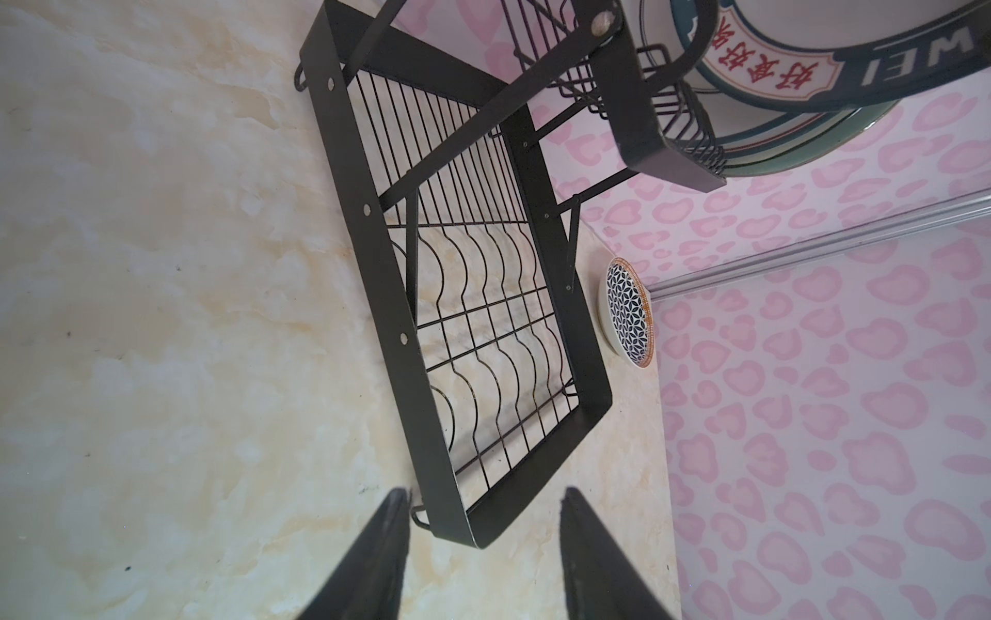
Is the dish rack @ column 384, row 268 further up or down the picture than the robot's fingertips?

The dish rack @ column 384, row 268 is further up in the picture.

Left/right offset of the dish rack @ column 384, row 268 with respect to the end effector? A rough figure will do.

75 millimetres left, roughly.

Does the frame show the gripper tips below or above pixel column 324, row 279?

In the frame, the gripper tips are below pixel column 324, row 279.

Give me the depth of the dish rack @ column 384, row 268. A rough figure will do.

That's 259 millimetres.

